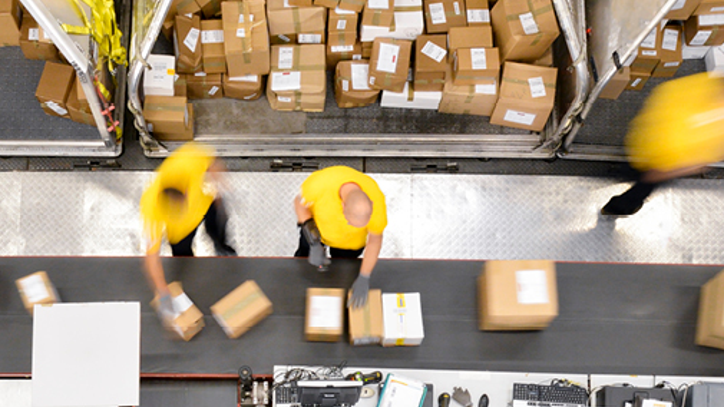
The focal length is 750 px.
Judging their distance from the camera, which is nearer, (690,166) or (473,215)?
(690,166)

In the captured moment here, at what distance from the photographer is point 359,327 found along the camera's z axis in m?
4.31

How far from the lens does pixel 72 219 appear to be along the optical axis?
591 cm

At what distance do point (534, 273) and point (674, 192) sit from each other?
2.32 metres

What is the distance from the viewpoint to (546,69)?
18.6ft

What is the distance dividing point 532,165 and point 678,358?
2172 millimetres

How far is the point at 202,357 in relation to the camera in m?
4.35

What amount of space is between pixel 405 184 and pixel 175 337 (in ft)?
7.77

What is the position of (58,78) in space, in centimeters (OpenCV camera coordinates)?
(-226, -92, 569)

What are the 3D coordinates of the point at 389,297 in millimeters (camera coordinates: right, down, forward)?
(160, 560, 4413)

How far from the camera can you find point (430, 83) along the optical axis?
18.8 feet

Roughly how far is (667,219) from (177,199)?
3.81 metres

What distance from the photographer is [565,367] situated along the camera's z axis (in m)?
4.37

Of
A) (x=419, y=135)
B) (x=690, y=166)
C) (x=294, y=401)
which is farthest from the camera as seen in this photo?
(x=419, y=135)

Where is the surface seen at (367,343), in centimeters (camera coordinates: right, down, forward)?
(3, 83, 439)

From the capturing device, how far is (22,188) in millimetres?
5974

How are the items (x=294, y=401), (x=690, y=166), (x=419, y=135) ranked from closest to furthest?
(x=294, y=401) < (x=690, y=166) < (x=419, y=135)

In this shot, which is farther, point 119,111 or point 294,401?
point 119,111

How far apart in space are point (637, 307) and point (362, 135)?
248 centimetres

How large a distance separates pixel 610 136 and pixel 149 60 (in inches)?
139

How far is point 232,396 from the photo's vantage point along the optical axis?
4.33m

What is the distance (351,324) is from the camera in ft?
14.1

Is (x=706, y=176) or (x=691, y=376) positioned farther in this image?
(x=706, y=176)
